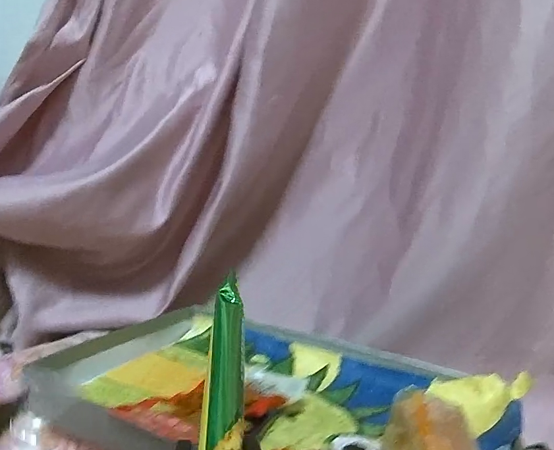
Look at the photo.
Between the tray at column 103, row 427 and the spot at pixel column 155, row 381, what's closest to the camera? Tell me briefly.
Closer: the tray at column 103, row 427
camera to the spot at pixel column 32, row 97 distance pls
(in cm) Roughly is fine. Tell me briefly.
56 cm, roughly.
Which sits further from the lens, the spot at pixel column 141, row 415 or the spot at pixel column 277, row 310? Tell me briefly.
The spot at pixel column 277, row 310 is farther.
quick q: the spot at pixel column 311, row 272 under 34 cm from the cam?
no
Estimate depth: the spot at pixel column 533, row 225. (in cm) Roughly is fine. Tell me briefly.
Close to 51 cm.
